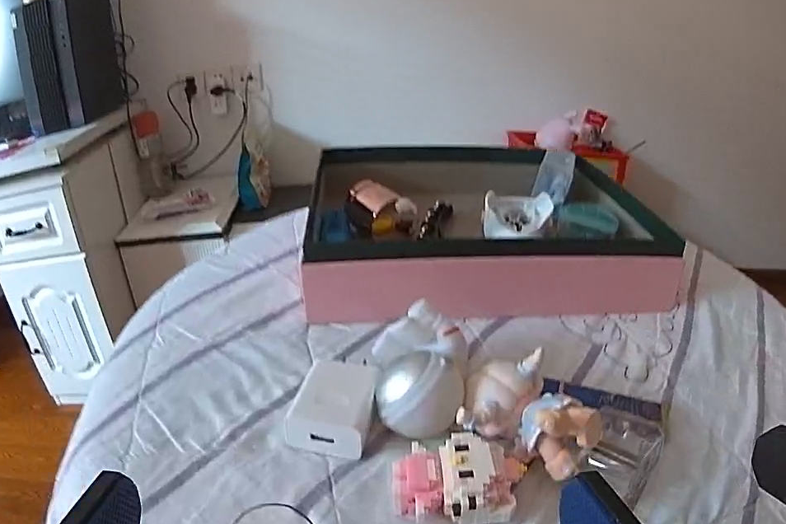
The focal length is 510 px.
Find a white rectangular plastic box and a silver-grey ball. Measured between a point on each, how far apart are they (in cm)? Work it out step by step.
White rectangular plastic box: at (331, 407), depth ≈ 24.7 cm
Silver-grey ball: at (418, 395), depth ≈ 23.3 cm
Difference across the image ≈ 4.1 cm
Depth difference = 24.7 − 23.3 = 1.4 cm
Distance = √(difference across the image² + depth difference²) = √(4.1² + 1.4²) = 4.3 cm
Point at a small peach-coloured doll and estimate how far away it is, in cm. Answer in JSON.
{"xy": [556, 434], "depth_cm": 20.4}
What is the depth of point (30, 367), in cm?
146.1
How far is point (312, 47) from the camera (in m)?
1.281
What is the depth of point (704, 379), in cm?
26.7
